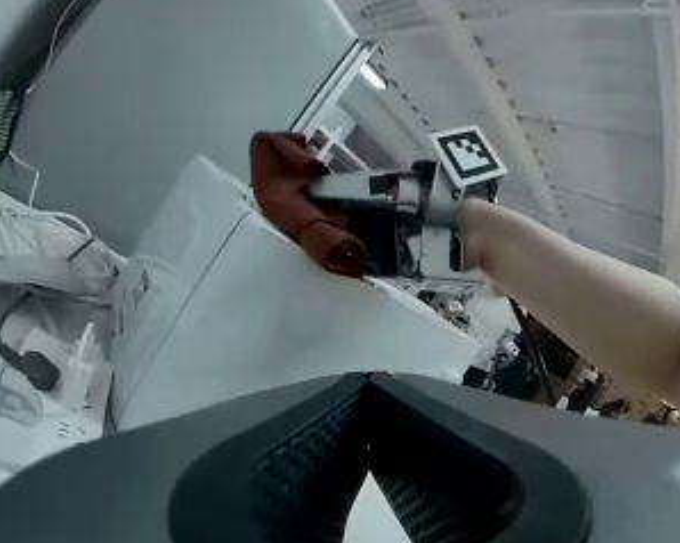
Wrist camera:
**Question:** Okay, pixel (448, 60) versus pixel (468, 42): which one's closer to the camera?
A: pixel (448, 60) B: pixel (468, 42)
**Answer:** B

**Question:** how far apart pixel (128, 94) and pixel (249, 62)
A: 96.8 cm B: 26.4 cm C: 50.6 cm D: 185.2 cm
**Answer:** B

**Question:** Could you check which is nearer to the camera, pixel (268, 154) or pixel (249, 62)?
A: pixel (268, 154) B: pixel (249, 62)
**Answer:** A

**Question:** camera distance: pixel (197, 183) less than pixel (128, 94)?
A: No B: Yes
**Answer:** B

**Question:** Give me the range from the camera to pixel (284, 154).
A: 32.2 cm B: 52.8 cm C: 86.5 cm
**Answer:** A

